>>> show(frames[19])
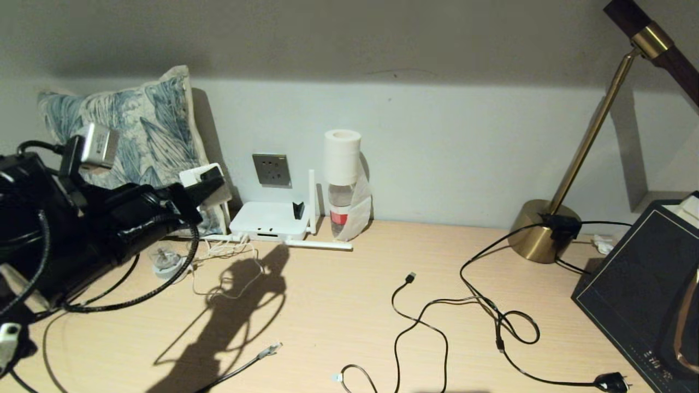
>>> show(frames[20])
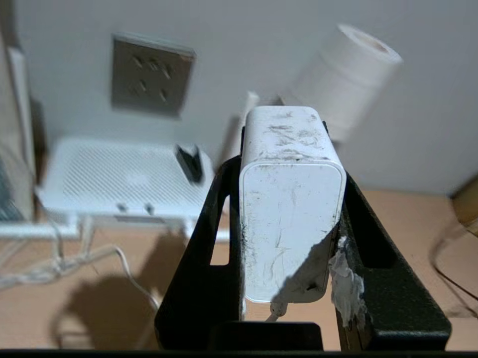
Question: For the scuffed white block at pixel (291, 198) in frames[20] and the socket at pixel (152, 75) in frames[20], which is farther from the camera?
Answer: socket

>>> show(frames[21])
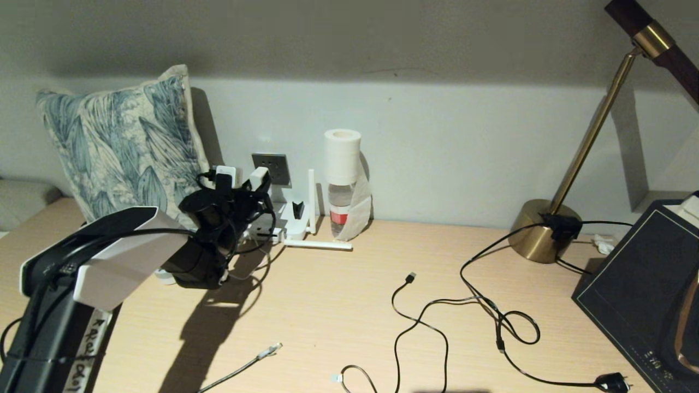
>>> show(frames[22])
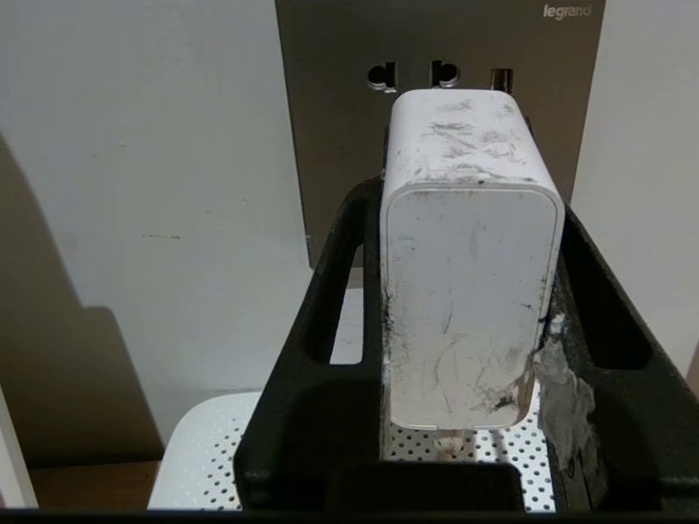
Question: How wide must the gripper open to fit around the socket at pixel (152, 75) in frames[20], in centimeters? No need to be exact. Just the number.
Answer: 9

